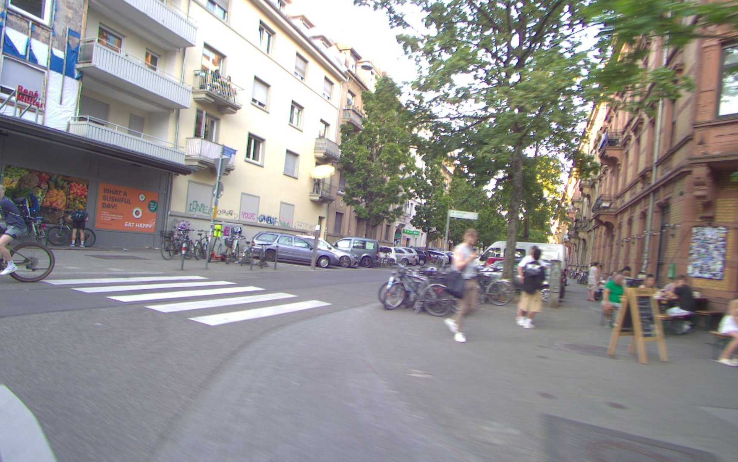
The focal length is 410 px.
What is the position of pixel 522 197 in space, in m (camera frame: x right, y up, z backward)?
(5.84, 1.22, -15.84)

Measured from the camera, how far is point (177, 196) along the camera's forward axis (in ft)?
65.2

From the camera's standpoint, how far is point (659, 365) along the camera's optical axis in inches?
253

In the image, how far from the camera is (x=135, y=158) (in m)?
15.7

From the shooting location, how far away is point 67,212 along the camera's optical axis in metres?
15.1

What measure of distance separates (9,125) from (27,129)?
45 centimetres

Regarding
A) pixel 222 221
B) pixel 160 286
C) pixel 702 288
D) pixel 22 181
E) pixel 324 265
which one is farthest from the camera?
pixel 222 221

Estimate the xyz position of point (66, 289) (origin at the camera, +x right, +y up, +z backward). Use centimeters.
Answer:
(-554, -103, -750)

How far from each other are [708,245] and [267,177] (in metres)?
21.8

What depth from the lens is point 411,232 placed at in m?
55.6

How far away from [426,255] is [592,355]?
124 feet

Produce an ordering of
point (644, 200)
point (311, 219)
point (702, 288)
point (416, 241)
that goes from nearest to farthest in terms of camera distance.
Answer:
point (702, 288), point (644, 200), point (311, 219), point (416, 241)

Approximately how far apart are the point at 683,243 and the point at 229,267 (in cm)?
1484

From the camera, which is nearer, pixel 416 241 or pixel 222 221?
pixel 222 221

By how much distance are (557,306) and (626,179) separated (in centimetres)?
1252

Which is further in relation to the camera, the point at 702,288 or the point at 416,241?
the point at 416,241

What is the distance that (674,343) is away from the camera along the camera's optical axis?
28.0ft

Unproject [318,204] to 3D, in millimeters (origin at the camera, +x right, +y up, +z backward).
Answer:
(-3961, 1957, -32341)

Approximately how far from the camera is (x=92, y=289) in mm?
7807

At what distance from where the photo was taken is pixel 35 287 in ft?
24.2

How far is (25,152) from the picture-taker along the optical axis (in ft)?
45.3

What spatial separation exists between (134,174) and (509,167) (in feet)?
50.6

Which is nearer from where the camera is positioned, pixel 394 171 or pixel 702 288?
pixel 702 288
